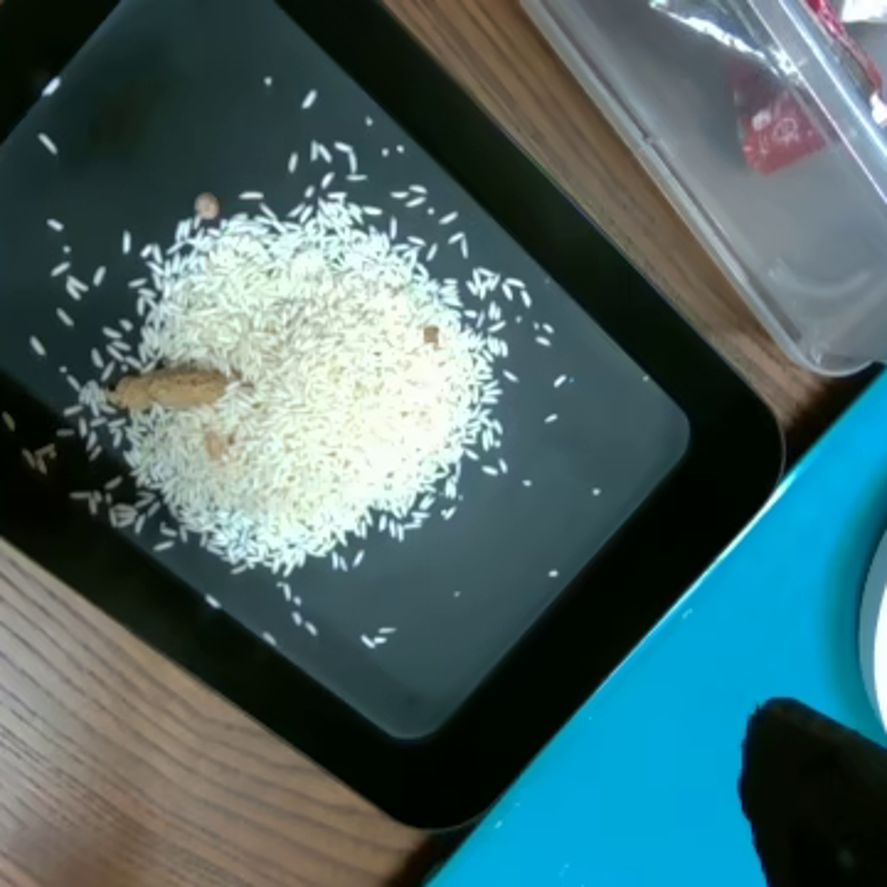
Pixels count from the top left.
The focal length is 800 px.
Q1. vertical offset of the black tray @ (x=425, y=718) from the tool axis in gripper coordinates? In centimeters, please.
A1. 15.6 centimeters down

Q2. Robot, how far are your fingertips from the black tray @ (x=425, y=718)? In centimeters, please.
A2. 22.3 centimeters

